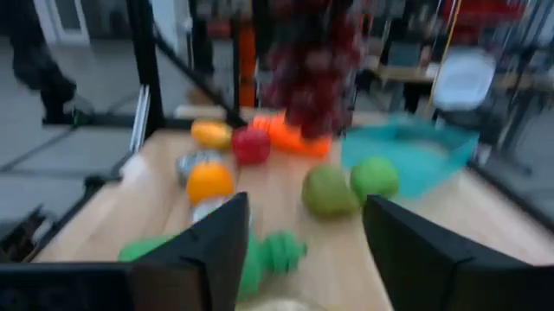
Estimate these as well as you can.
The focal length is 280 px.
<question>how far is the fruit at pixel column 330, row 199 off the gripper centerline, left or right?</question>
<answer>0.062 meters right</answer>
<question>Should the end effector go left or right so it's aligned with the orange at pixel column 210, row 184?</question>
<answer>Left</answer>
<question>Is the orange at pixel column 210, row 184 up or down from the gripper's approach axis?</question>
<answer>Down</answer>
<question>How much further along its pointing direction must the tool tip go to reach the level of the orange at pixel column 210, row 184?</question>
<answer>0.272 meters</answer>
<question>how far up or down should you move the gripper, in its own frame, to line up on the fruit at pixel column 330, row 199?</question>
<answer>0.139 meters down</answer>
